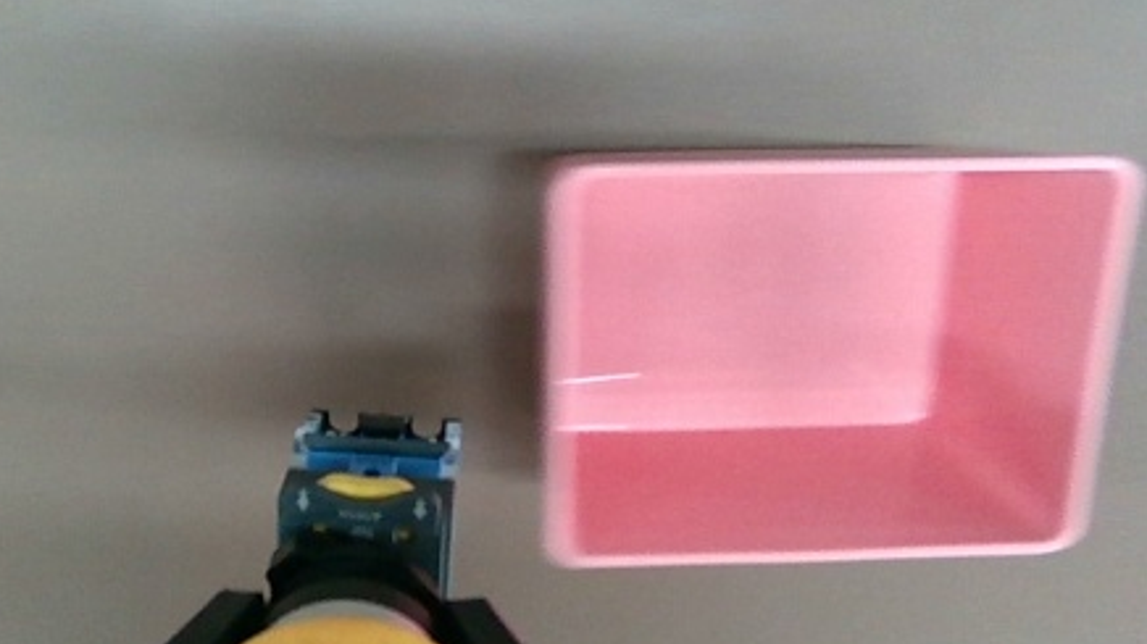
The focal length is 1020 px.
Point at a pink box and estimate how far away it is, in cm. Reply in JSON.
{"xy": [816, 358], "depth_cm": 33.8}
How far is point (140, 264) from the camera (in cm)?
32.4
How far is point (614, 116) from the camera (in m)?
0.317
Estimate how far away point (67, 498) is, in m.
0.344
